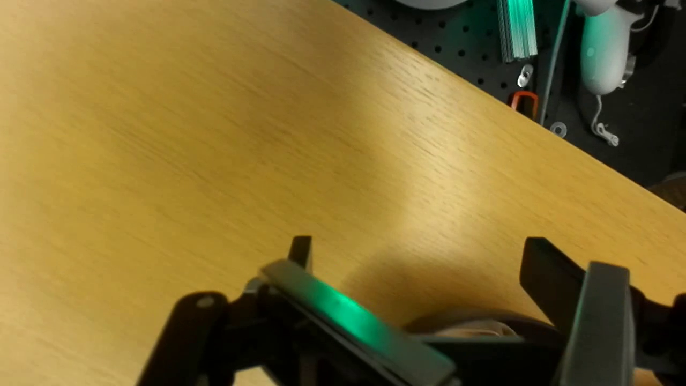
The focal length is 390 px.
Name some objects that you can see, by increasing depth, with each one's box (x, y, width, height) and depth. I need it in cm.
1. white game controller: [581, 5, 62, 90], 38.6 cm
2. small metal part: [497, 0, 41, 63], 40.4 cm
3. orange plastic clip: [510, 91, 29, 29], 42.3 cm
4. small metal part: [517, 64, 17, 24], 42.3 cm
5. small metal part: [619, 55, 17, 33], 43.4 cm
6. small metal part: [592, 123, 27, 24], 44.0 cm
7. small metal part: [549, 122, 19, 16], 44.1 cm

